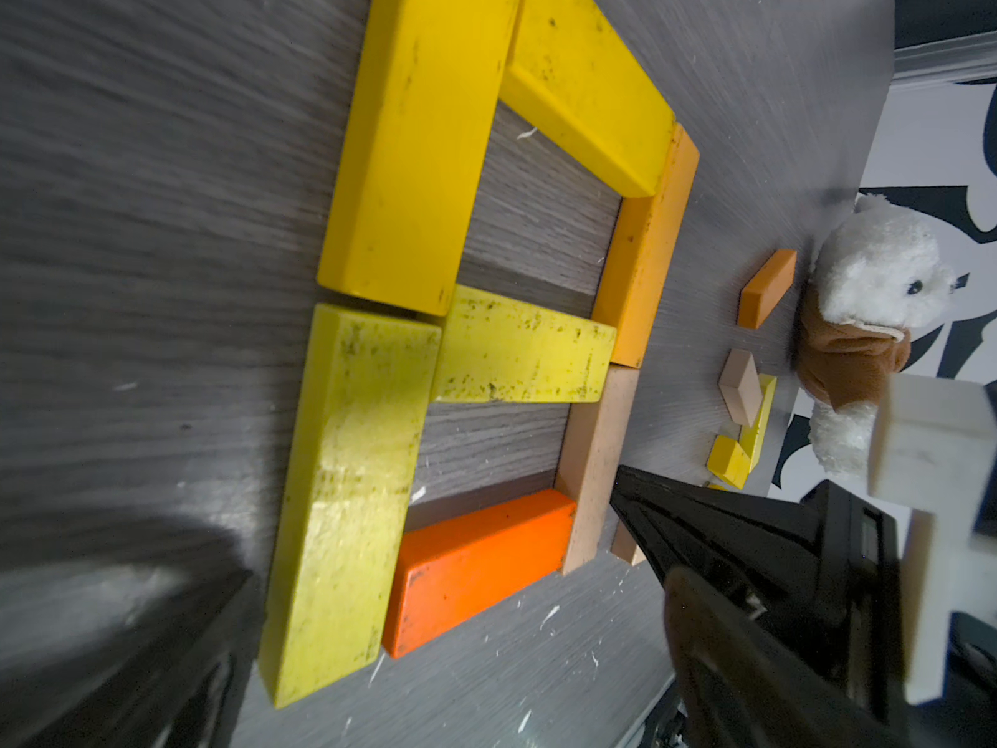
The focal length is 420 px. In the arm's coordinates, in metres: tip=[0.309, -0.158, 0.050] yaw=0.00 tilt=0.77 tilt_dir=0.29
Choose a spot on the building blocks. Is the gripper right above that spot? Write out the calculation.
Building blocks: at (354, 466)
Where the gripper would land: (394, 545)
Gap right in the picture ≈ -0.011 m
Gap up in the picture ≈ 0.026 m
Picture right, in the arm's axes = (cos(yaw), sin(yaw)) = (cos(0.00), sin(0.00)) = (1.000, 0.000)
Picture up, in the arm's axes = (-sin(yaw), cos(yaw)) = (0.000, 1.000)
Move = gap right × picture right + gap up × picture up = -0.011 × (1.000, 0.000) + 0.026 × (0.000, 1.000) = (-0.011, 0.026) m
New position = tip + move = (0.309, -0.158) + (-0.011, 0.026) = (0.298, -0.132) m
Length of the move = √((-0.011)² + 0.026²) = 0.028 m
Lined up (within 0.02 m)? 0.028 ≥ 0.02, so no
